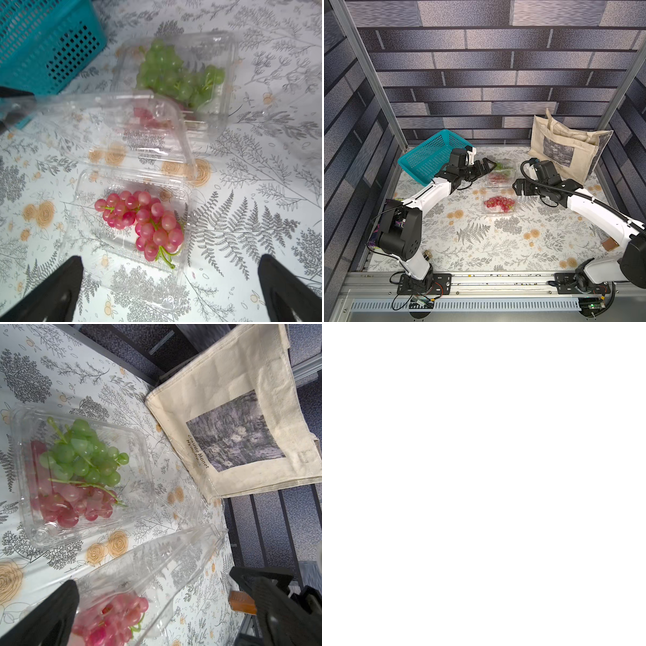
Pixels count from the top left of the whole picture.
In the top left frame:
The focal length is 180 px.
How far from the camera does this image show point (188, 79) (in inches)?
9.73

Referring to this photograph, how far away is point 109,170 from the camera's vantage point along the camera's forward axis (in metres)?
0.319

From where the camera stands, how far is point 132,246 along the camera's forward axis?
275 mm

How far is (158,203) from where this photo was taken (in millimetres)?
243

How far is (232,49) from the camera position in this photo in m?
0.289

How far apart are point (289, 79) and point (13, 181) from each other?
21.13 inches

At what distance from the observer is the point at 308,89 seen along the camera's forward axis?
238 mm

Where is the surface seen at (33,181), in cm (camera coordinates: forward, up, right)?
(37.5, -3.8, -25.7)

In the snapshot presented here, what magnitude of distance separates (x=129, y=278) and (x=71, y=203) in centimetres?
16.0

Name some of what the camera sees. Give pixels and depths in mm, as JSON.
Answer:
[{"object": "open container", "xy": [87, 219], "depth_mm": 312}]

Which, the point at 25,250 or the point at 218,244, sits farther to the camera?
the point at 25,250

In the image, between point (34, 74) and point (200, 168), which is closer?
point (200, 168)

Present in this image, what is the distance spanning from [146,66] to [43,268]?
1.176 ft

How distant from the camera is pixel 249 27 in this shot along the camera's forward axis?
286mm

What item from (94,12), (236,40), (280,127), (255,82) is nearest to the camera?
(280,127)

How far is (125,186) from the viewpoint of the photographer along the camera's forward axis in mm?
302

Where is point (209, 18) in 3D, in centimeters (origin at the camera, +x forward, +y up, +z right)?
(31.6, 23.4, 8.6)

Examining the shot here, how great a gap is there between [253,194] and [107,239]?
230 millimetres
